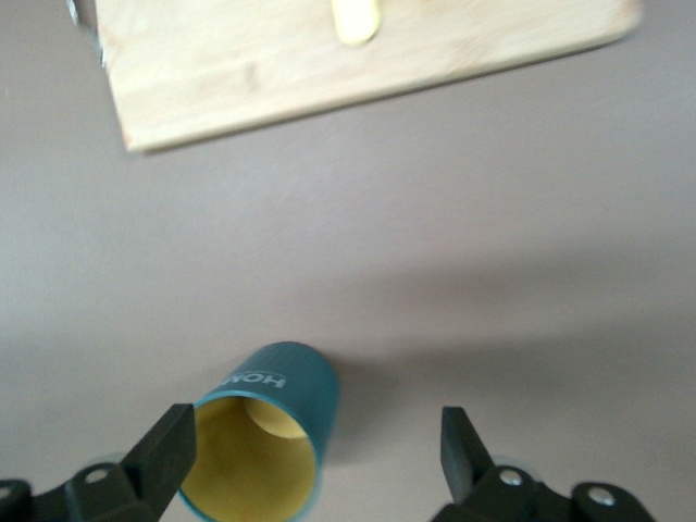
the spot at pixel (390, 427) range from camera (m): 0.308
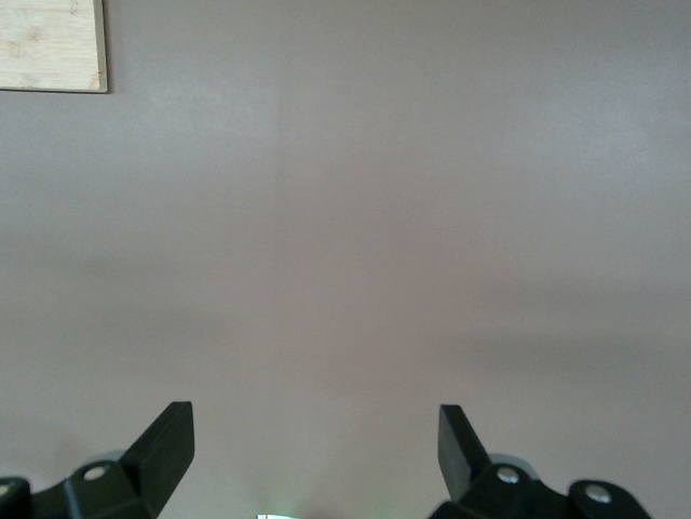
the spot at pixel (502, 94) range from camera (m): 0.510
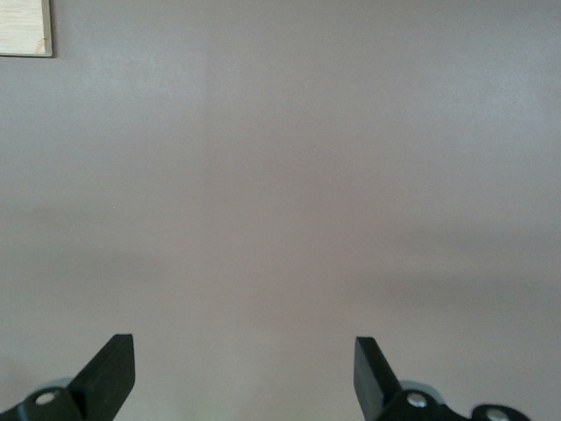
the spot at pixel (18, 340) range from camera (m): 0.643
